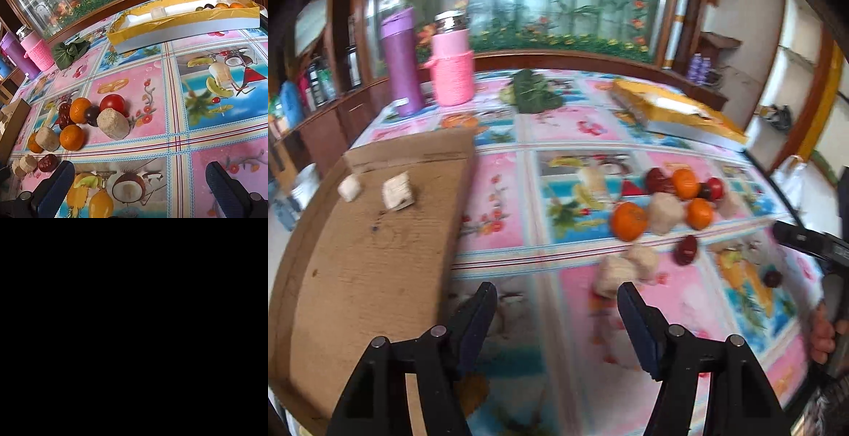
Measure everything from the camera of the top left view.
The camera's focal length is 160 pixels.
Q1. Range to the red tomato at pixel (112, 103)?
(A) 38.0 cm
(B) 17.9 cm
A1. (B) 17.9 cm

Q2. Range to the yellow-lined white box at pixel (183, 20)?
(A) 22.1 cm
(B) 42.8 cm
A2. (A) 22.1 cm

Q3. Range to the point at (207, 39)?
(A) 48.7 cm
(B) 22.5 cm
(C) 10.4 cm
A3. (B) 22.5 cm

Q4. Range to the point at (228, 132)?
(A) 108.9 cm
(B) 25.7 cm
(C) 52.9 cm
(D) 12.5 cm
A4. (D) 12.5 cm

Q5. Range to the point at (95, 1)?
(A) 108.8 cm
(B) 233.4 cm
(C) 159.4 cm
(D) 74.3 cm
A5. (A) 108.8 cm

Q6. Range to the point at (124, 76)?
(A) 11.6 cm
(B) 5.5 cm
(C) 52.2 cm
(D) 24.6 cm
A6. (D) 24.6 cm

